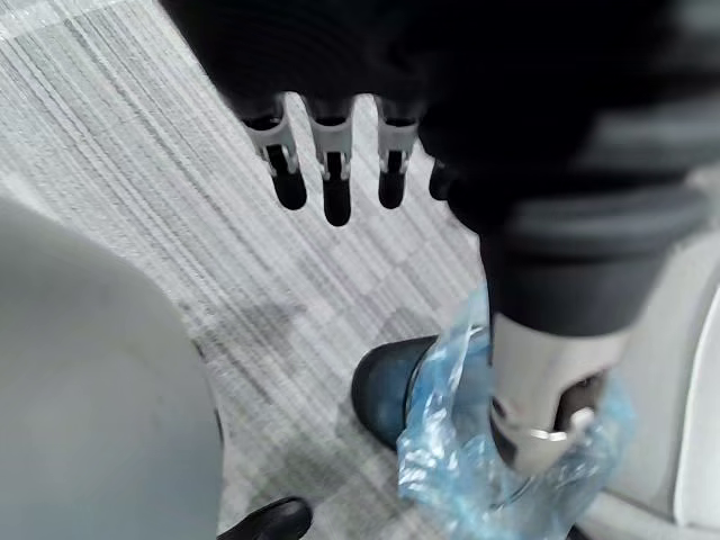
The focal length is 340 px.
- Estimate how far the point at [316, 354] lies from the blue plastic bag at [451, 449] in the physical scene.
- It's about 32.6 centimeters.
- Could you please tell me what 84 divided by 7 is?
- 12
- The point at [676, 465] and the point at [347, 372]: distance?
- The distance is about 48.7 centimeters.
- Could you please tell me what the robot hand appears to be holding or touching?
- A blue plastic bag
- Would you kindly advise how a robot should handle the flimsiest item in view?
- Pinch a gathered fold gently so the thin material doesn't tear or slip.
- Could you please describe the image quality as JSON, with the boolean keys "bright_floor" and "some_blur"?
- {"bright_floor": true, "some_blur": true}
